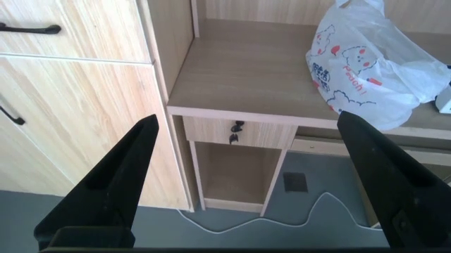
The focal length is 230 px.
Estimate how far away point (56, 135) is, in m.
0.677
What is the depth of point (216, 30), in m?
0.752
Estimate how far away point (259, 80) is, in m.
0.595
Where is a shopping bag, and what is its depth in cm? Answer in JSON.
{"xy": [366, 63], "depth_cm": 44.2}
